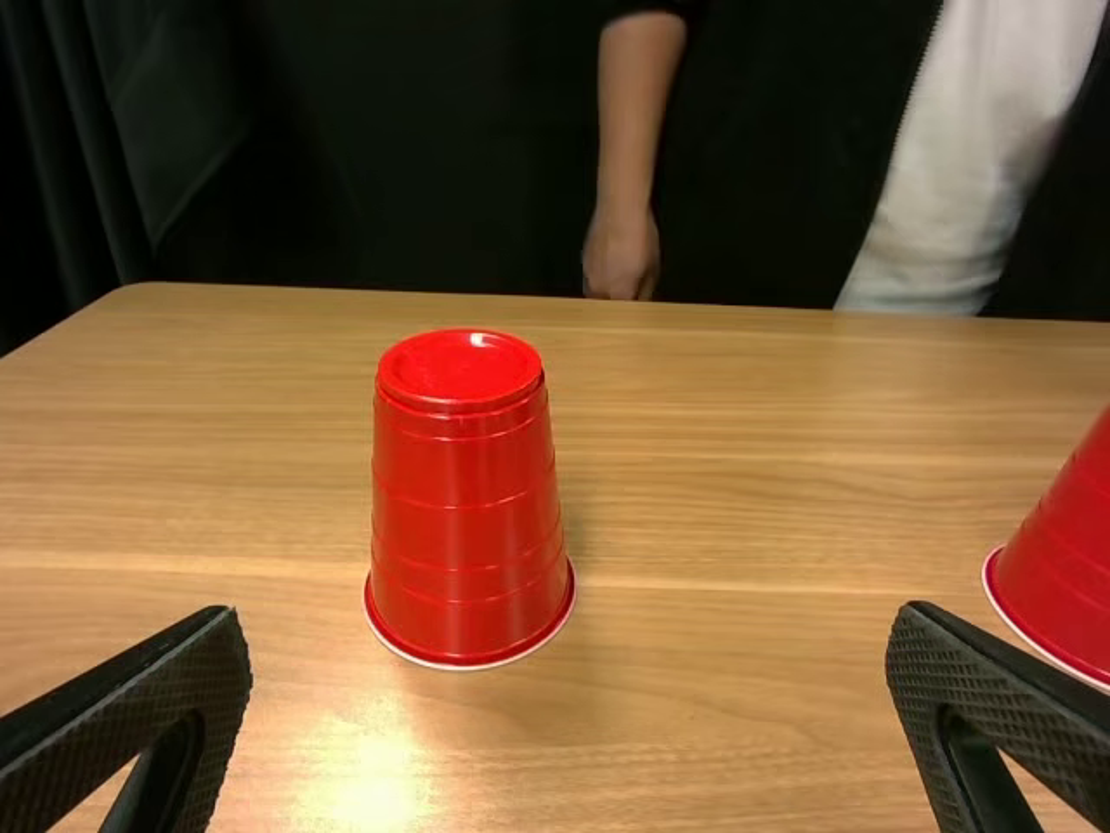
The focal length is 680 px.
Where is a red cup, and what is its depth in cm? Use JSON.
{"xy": [472, 577], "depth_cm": 25.3}
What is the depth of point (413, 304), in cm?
58.4
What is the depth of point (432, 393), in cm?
22.7
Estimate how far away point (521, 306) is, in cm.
59.0
